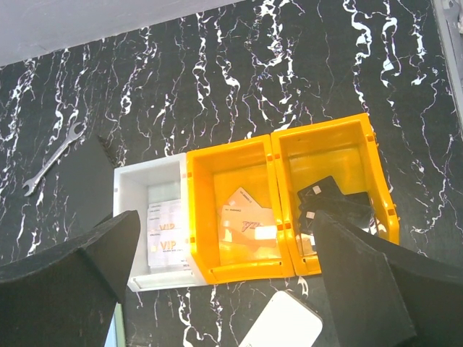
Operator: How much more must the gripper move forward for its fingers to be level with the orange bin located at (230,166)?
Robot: 23.3 cm.
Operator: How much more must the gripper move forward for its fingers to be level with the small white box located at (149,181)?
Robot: 23.8 cm.
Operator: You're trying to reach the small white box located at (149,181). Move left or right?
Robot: Left.
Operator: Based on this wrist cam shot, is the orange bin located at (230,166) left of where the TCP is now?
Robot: No.
